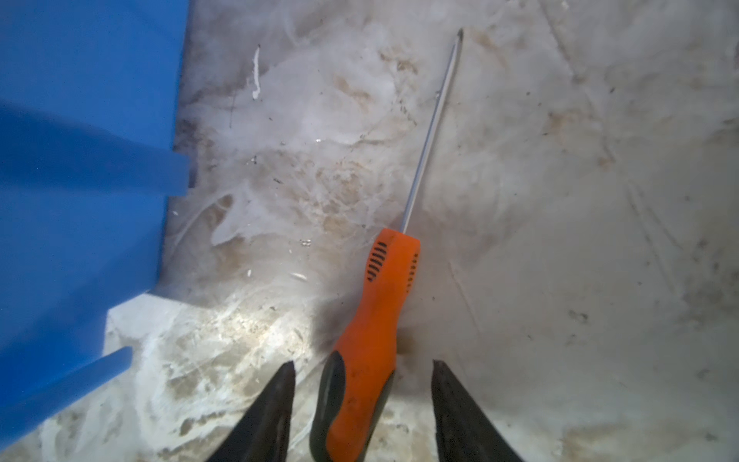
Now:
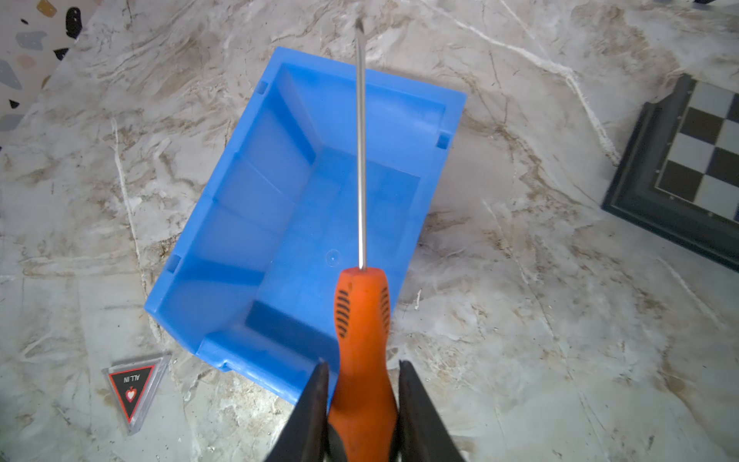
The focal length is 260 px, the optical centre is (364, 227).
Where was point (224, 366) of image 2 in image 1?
out of view
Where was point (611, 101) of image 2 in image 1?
out of view
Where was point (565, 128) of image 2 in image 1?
out of view
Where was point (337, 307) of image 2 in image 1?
moved
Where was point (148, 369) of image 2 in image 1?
out of view
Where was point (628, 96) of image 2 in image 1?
out of view
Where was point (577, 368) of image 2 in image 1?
[625, 135]
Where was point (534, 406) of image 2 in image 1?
[531, 238]
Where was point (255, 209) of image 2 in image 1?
out of view
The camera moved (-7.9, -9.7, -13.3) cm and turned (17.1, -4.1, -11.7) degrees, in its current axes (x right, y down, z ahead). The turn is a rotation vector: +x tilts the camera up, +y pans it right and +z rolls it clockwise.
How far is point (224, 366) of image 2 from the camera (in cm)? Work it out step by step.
In image 1: out of view, so can't triangulate
Estimated depth ≈ 21.1 cm
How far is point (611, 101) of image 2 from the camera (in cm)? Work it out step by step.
In image 1: out of view, so can't triangulate
Estimated depth ≈ 27.5 cm
